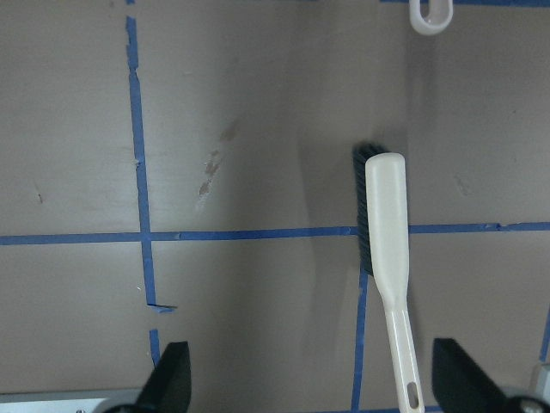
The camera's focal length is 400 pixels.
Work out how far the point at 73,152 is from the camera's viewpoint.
The point at 73,152 sits about 394 millimeters away.
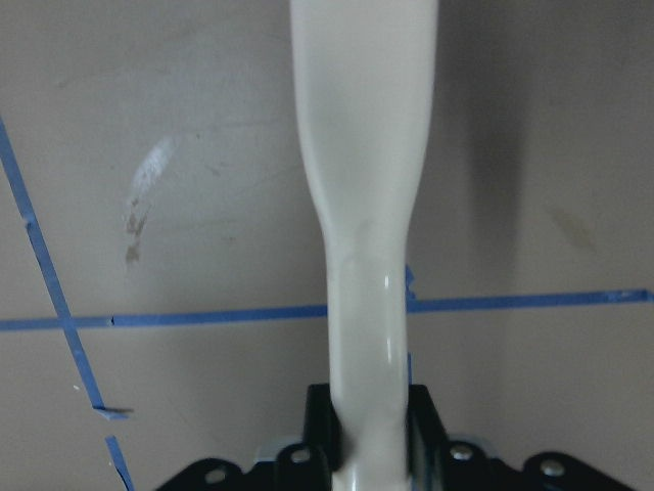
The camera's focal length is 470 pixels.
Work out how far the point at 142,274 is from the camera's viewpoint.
The point at 142,274 sits about 321 millimeters away.
